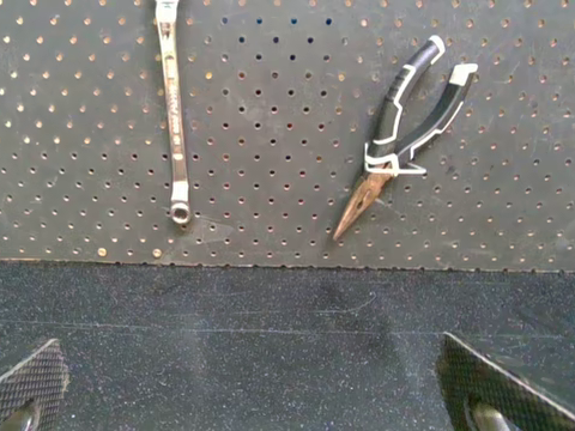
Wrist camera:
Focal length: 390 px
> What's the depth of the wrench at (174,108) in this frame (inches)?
I'd say 11.6 inches.
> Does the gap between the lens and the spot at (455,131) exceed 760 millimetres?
no
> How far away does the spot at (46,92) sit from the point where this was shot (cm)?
It's 29.5 centimetres away.
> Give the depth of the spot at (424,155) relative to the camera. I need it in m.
0.339 metres.
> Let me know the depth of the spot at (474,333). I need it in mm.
Around 319 millimetres.
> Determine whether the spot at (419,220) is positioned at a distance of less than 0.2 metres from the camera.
no
